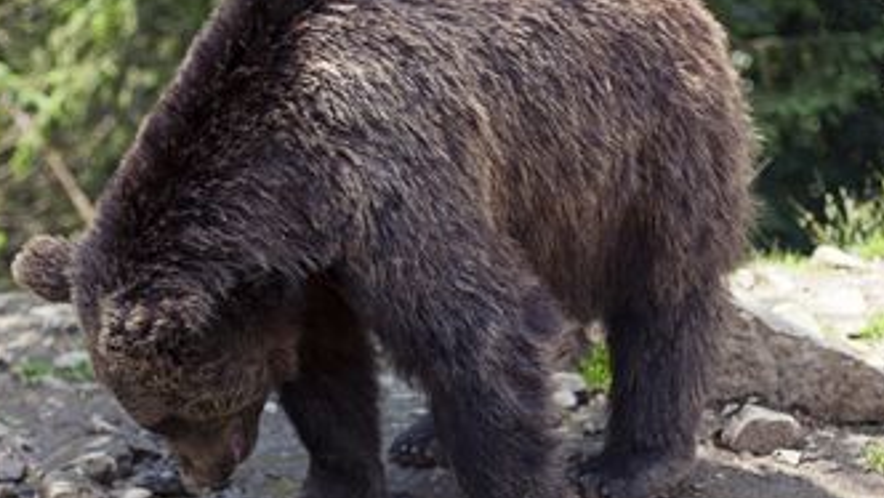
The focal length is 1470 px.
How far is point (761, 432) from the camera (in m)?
5.465
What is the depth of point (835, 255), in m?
7.561
